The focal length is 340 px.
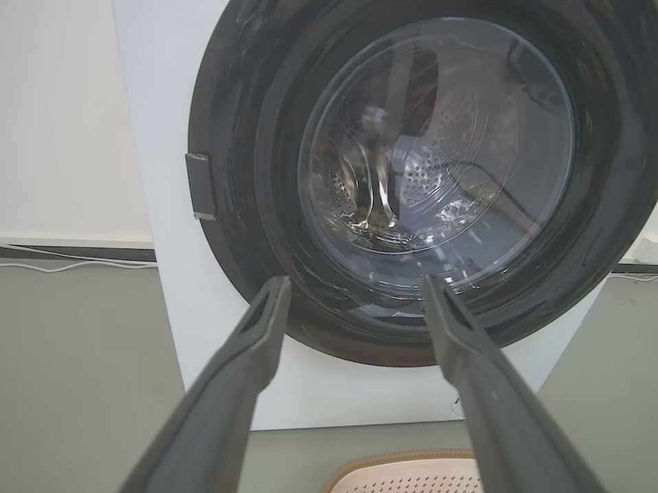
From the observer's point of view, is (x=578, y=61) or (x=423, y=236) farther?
(x=423, y=236)

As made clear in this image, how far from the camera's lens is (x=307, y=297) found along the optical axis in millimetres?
371

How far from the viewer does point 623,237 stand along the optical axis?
13.22 inches

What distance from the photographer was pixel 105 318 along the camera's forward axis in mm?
721

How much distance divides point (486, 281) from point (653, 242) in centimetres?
90.2

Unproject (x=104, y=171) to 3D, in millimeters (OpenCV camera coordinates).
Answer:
(-439, -147, 677)

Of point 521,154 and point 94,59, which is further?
point 94,59

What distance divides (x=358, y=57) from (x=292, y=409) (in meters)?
0.461

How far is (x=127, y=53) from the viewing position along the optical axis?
0.884ft

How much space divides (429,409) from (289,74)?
0.498 meters

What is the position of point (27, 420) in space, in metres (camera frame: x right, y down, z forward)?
(-0.478, 0.277, 0.552)

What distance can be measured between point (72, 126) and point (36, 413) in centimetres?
49.4

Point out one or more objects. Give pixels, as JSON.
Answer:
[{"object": "basket", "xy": [396, 457]}]

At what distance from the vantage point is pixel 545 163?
33.8 centimetres

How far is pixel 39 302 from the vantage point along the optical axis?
742 millimetres

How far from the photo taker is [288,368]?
17.87 inches

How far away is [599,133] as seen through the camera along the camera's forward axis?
298mm
